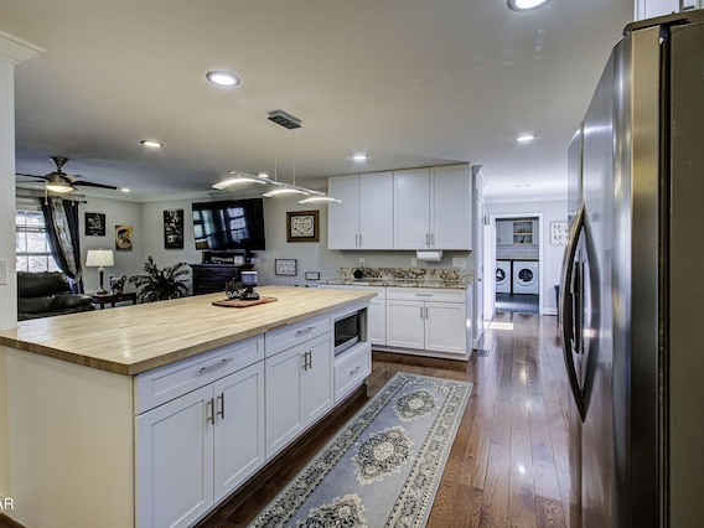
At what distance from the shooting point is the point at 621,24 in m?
1.70

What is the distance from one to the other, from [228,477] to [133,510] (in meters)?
0.51

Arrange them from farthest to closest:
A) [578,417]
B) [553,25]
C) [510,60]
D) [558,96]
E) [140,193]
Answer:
1. [140,193]
2. [558,96]
3. [510,60]
4. [553,25]
5. [578,417]

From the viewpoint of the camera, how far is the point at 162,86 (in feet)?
7.81

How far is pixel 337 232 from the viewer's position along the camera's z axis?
5.32 metres

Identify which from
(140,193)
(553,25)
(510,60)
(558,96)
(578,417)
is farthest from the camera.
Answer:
(140,193)

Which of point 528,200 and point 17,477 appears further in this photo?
point 528,200

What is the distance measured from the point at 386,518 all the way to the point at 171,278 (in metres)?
6.08

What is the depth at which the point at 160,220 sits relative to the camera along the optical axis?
25.0 ft

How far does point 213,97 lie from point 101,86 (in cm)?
68

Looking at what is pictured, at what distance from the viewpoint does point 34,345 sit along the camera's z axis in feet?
5.28

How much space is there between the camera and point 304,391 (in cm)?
246

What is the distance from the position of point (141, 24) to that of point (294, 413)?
7.28 ft

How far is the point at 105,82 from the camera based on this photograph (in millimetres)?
2347

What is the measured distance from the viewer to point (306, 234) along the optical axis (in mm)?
6181

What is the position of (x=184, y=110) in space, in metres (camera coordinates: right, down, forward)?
(-1.25, -1.14, 2.80)

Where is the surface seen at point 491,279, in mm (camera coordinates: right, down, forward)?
(2691, 299, 7188)

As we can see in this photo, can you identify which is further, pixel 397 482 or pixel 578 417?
pixel 397 482

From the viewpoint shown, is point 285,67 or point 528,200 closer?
point 285,67

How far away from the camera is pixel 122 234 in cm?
740

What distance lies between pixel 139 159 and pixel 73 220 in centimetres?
322

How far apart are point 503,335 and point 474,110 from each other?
3.88m

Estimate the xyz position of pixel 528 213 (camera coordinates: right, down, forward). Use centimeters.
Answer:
(353, -100, 744)
